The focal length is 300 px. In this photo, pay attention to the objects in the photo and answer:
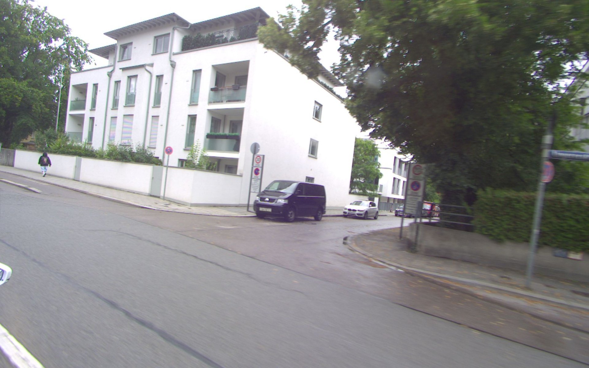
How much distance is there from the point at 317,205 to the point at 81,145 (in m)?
24.1

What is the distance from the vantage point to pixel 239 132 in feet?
72.0

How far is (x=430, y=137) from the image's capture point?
10961mm

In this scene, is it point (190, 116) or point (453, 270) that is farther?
point (190, 116)

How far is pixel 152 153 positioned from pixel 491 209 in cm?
1764

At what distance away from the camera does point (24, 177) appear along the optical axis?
19335 millimetres

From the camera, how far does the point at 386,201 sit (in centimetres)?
4589

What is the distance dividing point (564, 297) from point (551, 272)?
1881 millimetres

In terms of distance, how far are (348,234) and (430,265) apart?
488cm

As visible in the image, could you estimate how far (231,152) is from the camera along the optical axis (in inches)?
710

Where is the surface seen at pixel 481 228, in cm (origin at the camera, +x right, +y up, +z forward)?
(510, -96, 833)

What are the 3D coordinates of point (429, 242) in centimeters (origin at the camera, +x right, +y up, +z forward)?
(397, -144, 901)

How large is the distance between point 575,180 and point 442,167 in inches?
130

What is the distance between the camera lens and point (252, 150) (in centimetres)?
1583

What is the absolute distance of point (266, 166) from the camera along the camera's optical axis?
19.2 metres

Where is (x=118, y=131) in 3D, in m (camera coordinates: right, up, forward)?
(-13.82, 4.54, 23.57)

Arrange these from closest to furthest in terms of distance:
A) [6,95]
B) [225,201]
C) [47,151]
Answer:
1. [225,201]
2. [47,151]
3. [6,95]

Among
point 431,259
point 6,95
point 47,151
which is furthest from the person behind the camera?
point 6,95

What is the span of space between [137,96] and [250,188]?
12.0m

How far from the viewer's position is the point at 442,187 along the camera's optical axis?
29.6ft

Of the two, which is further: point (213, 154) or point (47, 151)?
point (47, 151)

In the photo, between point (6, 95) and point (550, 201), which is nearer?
point (550, 201)

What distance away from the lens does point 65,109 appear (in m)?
34.5
